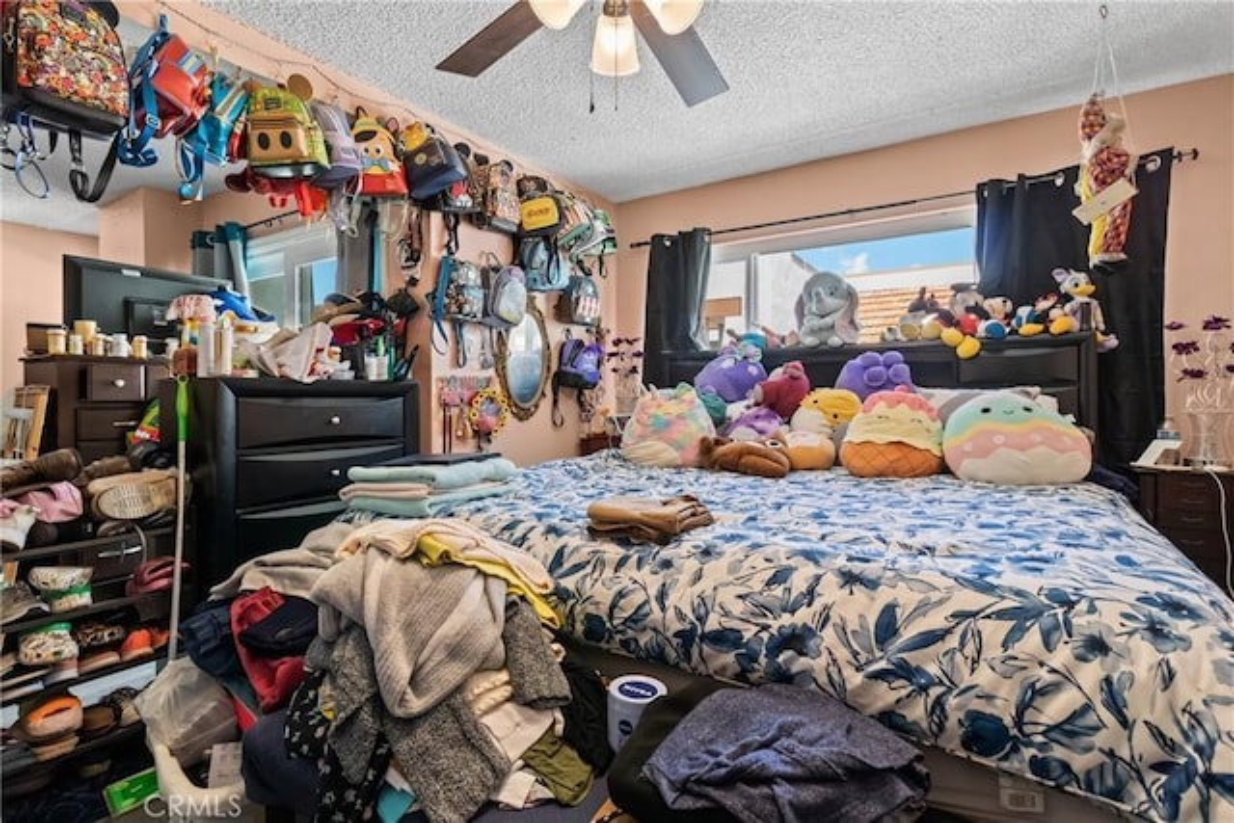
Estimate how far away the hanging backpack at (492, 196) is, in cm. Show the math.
Edge pixels: (500, 159), (505, 233)
Actual size ≈ 38.6 cm
Size in pixels = sqrt((505 - 500)^2 + (233 - 159)^2) = 74 px
Focal length ≈ 580 px
Depth = focal length * actual size / size in pixels = 580 * 38.6 / 74 = 302.5 cm
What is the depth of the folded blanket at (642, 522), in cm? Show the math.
Edge pixels: (587, 521), (714, 518)
Actual size ≈ 28.4 cm
Size in pixels = sqrt((714 - 587)^2 + (521 - 518)^2) = 127 px
Depth = focal length * actual size / size in pixels = 580 * 28.4 / 127 = 129.7 cm
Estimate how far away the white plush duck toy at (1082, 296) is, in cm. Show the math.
Edge pixels: (1067, 268), (1102, 352)
Actual size ≈ 40.2 cm
Size in pixels = sqrt((1102 - 1067)^2 + (352 - 268)^2) = 91 px
Depth = focal length * actual size / size in pixels = 580 * 40.2 / 91 = 256.2 cm
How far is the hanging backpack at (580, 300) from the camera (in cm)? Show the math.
Edge pixels: (579, 274), (579, 325)
Actual size ≈ 33.1 cm
Size in pixels = 325 - 274 = 51 px
Depth = focal length * actual size / size in pixels = 580 * 33.1 / 51 = 376.4 cm
